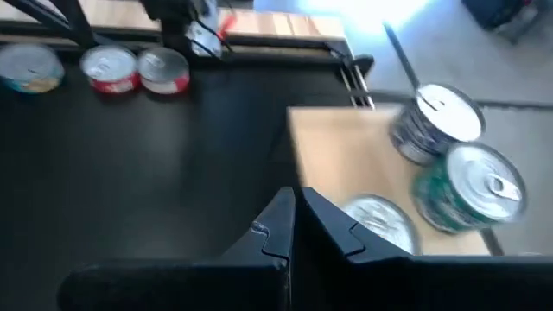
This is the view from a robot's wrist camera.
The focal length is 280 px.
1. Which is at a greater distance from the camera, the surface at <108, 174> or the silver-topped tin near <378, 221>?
surface at <108, 174>
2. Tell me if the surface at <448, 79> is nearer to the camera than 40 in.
no
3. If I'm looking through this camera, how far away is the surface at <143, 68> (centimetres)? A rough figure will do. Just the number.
50
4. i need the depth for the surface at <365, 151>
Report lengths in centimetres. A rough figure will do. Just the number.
36
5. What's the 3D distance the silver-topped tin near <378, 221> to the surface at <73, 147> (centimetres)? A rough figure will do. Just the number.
45
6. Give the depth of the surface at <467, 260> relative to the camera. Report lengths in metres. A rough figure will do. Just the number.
0.04
